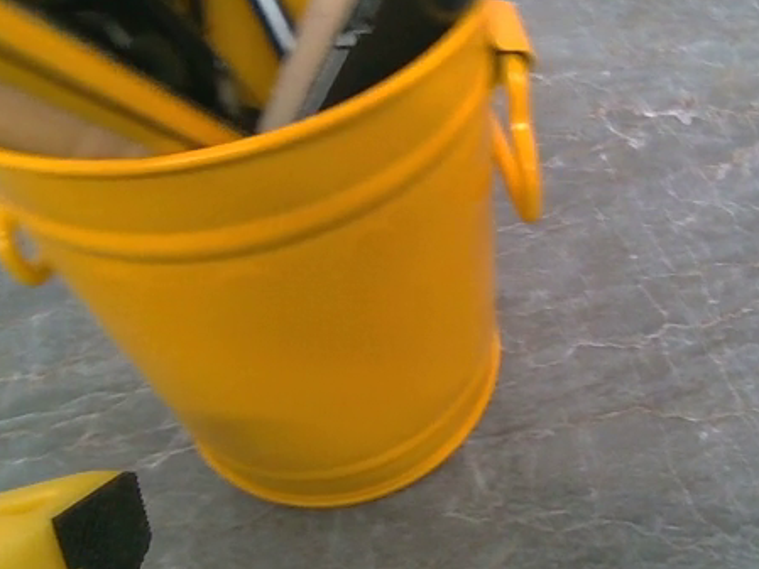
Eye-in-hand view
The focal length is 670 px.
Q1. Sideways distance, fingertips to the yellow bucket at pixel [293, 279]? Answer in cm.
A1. left: 2.7

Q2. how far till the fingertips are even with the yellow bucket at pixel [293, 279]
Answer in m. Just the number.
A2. 0.021

